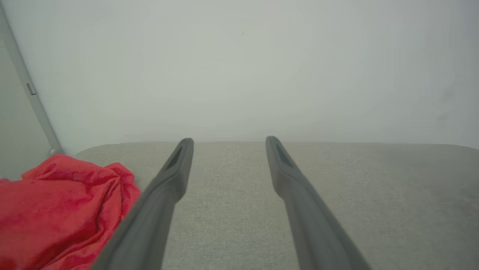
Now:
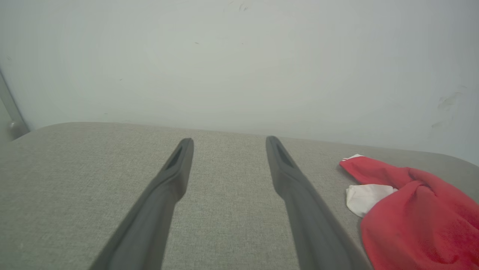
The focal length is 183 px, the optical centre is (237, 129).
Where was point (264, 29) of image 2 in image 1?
[265, 49]
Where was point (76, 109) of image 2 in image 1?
[107, 133]
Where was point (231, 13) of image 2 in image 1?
[235, 39]
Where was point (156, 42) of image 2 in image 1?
[174, 70]
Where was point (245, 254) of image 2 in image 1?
[265, 234]
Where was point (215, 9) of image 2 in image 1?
[221, 37]
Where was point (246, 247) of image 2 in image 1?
[265, 229]
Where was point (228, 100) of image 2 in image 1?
[239, 114]
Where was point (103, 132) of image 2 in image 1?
[136, 150]
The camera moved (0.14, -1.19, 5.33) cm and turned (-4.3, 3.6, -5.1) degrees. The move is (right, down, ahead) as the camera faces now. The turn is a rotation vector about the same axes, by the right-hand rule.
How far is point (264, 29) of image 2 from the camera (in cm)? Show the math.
In image 1: (265, 49)
Lens distortion: small
Corrected for the turn = (265, 49) rotated by (4.3, -3.6, 5.1) degrees = (262, 35)
Shift in y = 35 - 29 = 6 px, too small to triangulate
Depth by eye ≈ 45.8 cm
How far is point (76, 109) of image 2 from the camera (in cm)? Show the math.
In image 1: (107, 133)
Lens distortion: too large to triangulate
Depth by eye ≈ 54.2 cm
